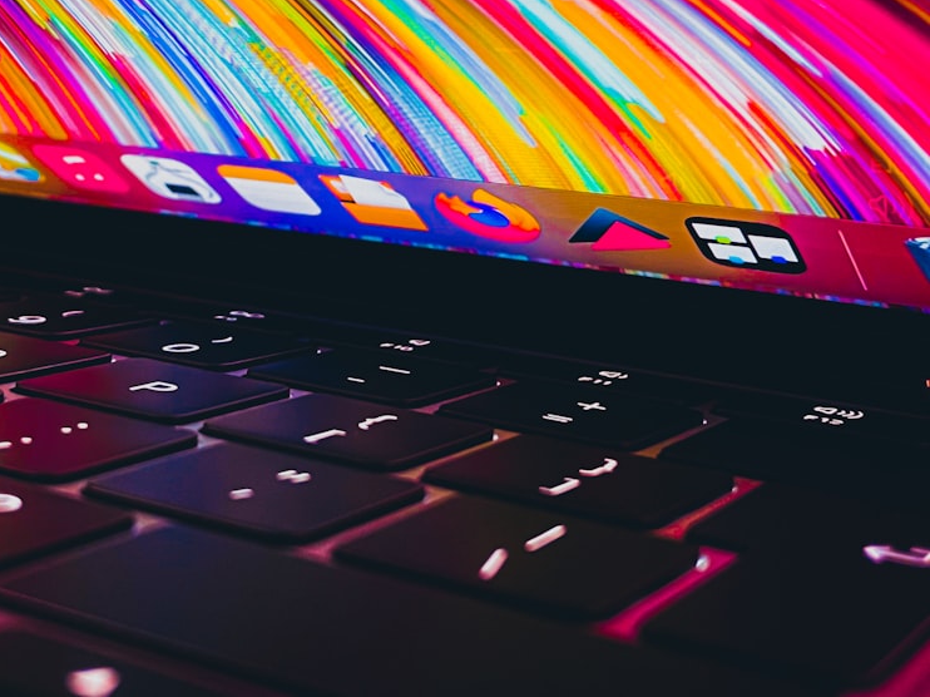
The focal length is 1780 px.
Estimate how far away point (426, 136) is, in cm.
16.8
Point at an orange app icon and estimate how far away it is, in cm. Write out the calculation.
Position in the image: (374, 202)
Opposite edges: (321, 177), (428, 228)
Span in the image = √((428 − 321)² + (228 − 177)²) = 119 px
Actual span ≈ 1.1 cm
Depth = focal length × actual span / span in the image = 1780 × 1.1 / 119 = 16.5 cm
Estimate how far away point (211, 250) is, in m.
0.182
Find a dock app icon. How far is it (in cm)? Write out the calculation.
Position in the image: (746, 245)
Opposite edges: (687, 228), (807, 267)
Span in the image = √((807 − 687)² + (267 − 228)²) = 126 px
Actual span ≈ 1.1 cm
Depth = focal length × actual span / span in the image = 1780 × 1.1 / 126 = 15.5 cm
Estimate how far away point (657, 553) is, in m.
0.112
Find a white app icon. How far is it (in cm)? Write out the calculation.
Position in the image: (171, 179)
Opposite edges: (120, 158), (219, 199)
Span in the image = √((219 − 120)² + (199 − 158)²) = 107 px
Actual span ≈ 1.1 cm
Depth = focal length × actual span / span in the image = 1780 × 1.1 / 107 = 18.3 cm
